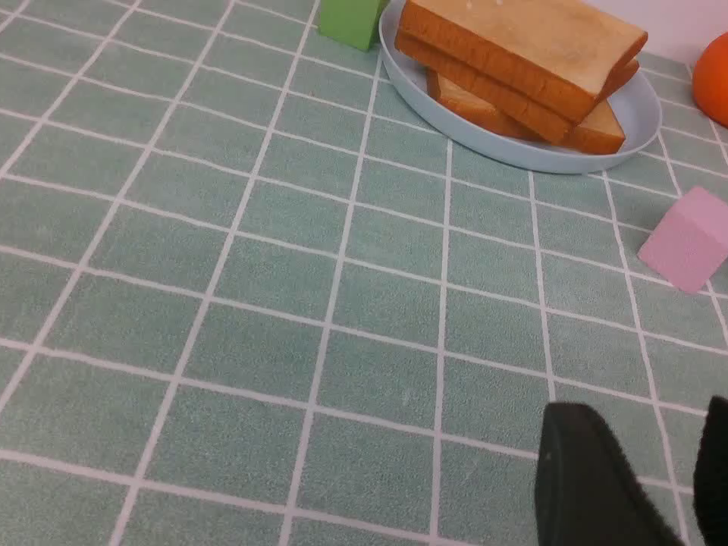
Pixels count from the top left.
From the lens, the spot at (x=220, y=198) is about 30 centimeters away.
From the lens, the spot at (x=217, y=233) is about 29 centimeters away.
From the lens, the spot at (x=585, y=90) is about 34 centimeters away.
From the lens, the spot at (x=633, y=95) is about 44 centimeters away.
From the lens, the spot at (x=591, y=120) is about 39 centimeters away.
